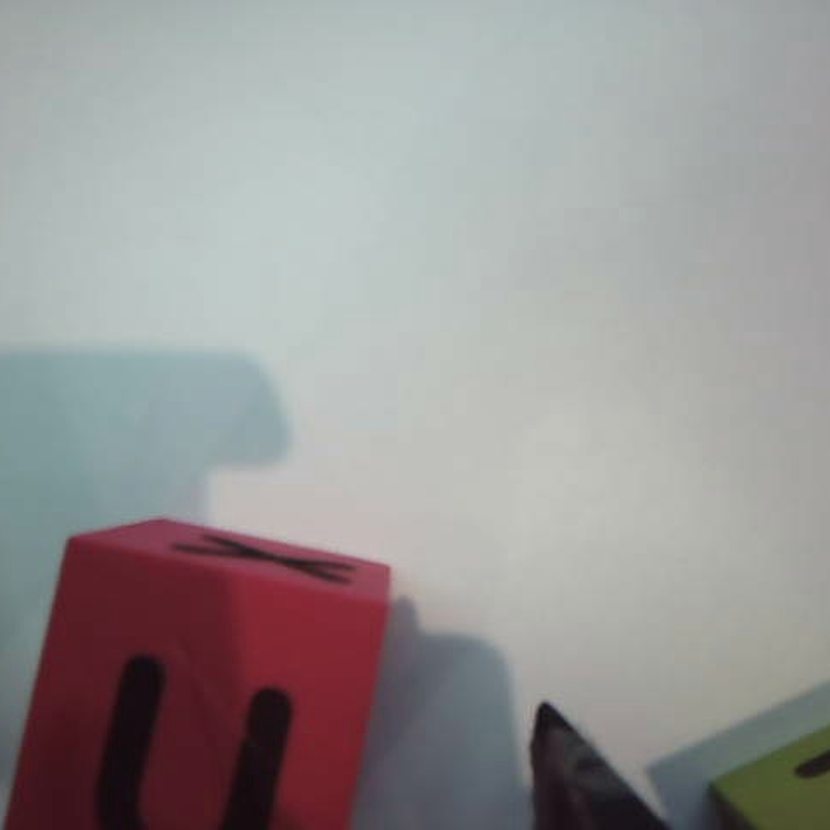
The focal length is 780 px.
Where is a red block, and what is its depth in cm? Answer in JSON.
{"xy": [204, 683], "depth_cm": 10.9}
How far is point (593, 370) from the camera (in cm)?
16.5
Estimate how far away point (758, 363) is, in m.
0.163
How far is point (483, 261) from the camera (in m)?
0.169
